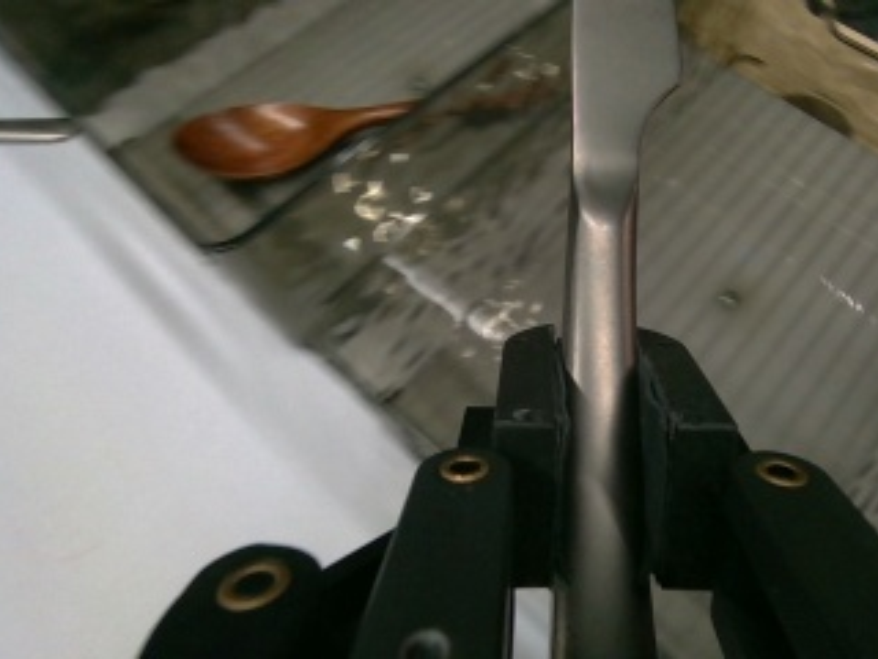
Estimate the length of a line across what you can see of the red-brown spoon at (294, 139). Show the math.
True size ≈ 3.2 cm
Edges: (294, 102), (294, 171)
Size in the image = 171 - 102 = 69 px
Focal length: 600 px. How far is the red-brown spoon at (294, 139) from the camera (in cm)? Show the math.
Distance = focal length × true size / size in the image = 600 × 3.2 / 69 = 27.8 cm
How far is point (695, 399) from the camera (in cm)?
7.9
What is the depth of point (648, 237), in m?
0.255
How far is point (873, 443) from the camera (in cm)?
21.8
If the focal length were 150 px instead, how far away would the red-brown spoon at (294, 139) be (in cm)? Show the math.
Distance = focal length × true size / size in the image = 150 × 3.2 / 69 = 7.0 cm
